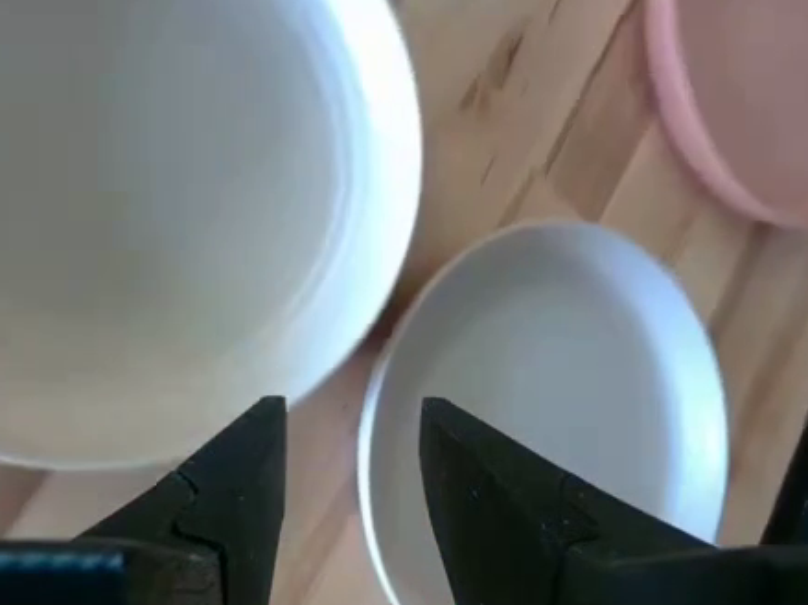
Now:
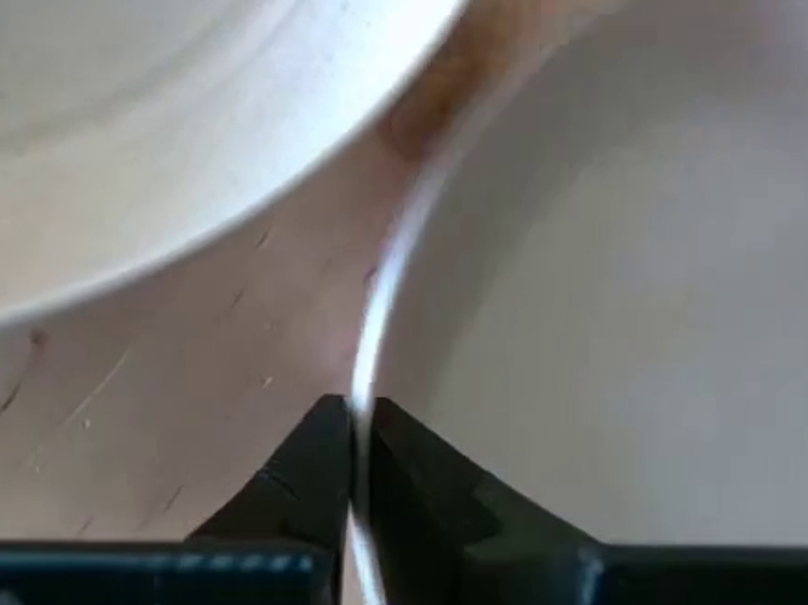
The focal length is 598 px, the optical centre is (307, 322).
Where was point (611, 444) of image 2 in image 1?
hidden
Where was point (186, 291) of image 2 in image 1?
hidden
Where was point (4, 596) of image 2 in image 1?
on the gripper
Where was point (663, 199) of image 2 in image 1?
[500, 360]
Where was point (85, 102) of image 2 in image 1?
[209, 333]
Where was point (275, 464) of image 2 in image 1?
on the gripper
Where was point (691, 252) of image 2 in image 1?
[518, 388]
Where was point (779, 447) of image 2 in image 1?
hidden
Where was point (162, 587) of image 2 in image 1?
on the gripper
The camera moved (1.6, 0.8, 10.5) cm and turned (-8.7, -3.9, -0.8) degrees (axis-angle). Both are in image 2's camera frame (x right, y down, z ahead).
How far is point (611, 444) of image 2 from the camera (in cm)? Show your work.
In image 1: hidden, so can't triangulate
Estimated depth ≈ 13.6 cm
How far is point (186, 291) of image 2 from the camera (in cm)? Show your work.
In image 1: hidden, so can't triangulate
Estimated depth ≈ 10.6 cm
